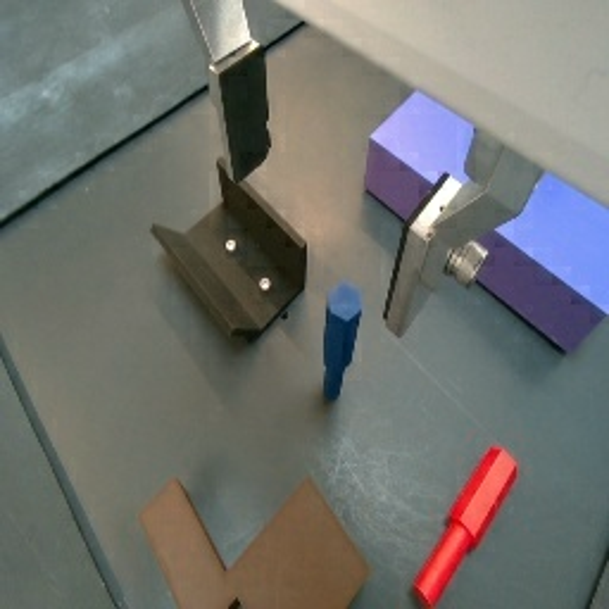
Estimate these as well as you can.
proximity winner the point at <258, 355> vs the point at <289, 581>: the point at <289, 581>
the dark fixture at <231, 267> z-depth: 36.3 cm
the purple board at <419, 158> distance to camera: 35.8 cm
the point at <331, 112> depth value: 47.6 cm
